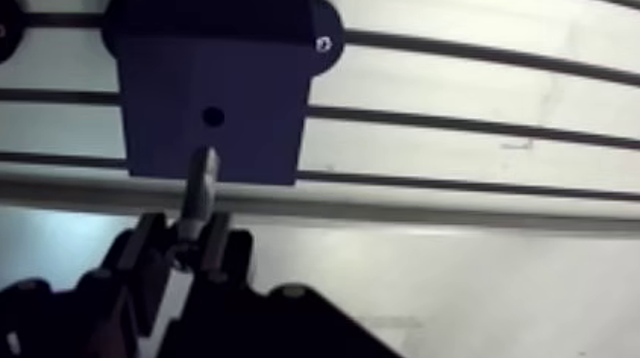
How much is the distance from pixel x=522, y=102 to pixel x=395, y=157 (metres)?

roughly 0.083 m

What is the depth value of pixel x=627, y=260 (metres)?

roughly 0.426 m

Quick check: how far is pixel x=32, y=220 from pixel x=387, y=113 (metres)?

roughly 0.238 m

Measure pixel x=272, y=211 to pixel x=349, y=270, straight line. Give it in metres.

roughly 0.079 m

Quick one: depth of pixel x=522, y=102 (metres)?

roughly 0.321 m

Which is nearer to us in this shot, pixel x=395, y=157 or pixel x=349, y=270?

pixel x=395, y=157

